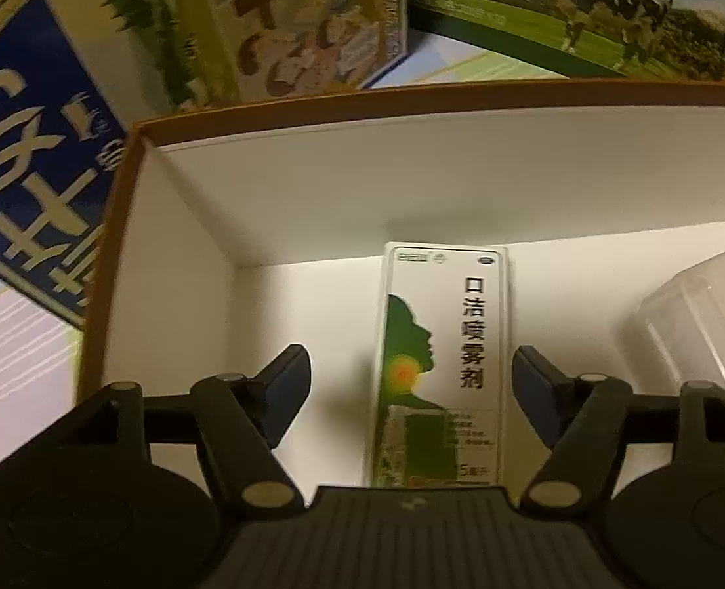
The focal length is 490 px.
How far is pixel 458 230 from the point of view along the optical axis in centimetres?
23.3

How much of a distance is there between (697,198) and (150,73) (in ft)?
0.883

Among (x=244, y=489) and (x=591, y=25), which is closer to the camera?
(x=244, y=489)

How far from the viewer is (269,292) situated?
0.253 metres

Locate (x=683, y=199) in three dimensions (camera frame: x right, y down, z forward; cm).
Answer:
(16.3, -4.5, 20.8)

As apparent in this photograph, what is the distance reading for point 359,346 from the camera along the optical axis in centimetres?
23.8

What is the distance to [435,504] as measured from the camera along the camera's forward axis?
0.205 ft

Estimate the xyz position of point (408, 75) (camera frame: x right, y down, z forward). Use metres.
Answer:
(0.029, -0.146, 0.305)

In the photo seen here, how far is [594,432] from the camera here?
77mm

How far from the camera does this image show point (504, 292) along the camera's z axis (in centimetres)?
20.6

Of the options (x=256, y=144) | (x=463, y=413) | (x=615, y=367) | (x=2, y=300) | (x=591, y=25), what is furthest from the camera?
(x=2, y=300)

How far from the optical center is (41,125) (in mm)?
152

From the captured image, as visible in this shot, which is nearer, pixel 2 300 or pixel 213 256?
pixel 213 256

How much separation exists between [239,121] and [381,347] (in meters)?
0.106

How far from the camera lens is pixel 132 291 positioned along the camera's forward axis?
15.2cm

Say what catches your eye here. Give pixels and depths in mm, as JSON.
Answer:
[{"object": "open white box", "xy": [491, 173], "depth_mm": 189}]

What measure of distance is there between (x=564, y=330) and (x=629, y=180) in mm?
80

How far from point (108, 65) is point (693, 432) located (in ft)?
0.702
